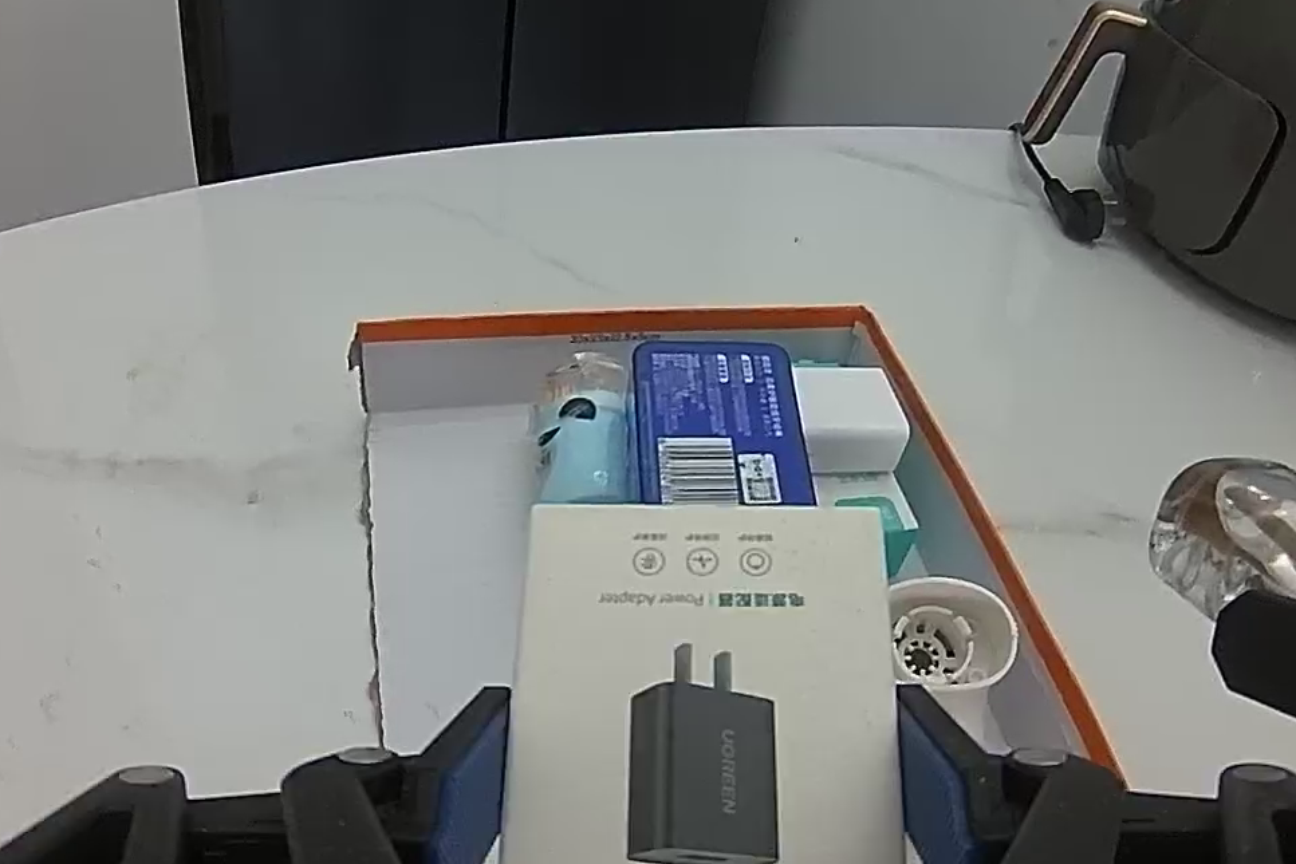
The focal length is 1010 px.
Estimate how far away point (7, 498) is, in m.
0.35
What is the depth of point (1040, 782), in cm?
9.9
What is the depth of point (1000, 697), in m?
0.35
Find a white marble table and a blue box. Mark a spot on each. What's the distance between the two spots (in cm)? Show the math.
White marble table: at (38, 533), depth: about 34.2 cm
Blue box: at (720, 425), depth: about 33.0 cm
Gap in the image plane: about 27.5 cm
Depth gap = 34.2 - 33.0 = 1.2 cm
Distance = sqrt(gap in the image plane^2 + depth gap^2) = sqrt(27.5^2 + 1.2^2) = 27.5 cm
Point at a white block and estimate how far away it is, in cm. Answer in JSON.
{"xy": [850, 418], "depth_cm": 37.2}
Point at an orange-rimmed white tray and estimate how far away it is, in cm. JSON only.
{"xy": [446, 539], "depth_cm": 37.3}
